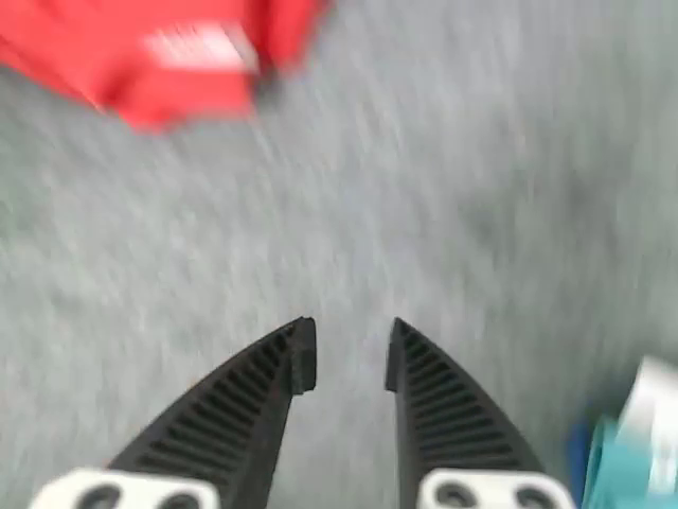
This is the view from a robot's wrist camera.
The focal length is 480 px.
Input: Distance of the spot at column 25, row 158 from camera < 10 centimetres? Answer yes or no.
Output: No.
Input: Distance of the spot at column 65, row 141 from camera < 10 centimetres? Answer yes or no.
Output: No.
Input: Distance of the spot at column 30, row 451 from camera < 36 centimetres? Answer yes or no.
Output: Yes.
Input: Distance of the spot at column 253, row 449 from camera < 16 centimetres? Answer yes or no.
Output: Yes.
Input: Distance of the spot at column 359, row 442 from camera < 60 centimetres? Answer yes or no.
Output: Yes.
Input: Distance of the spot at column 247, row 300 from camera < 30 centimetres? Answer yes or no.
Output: Yes.
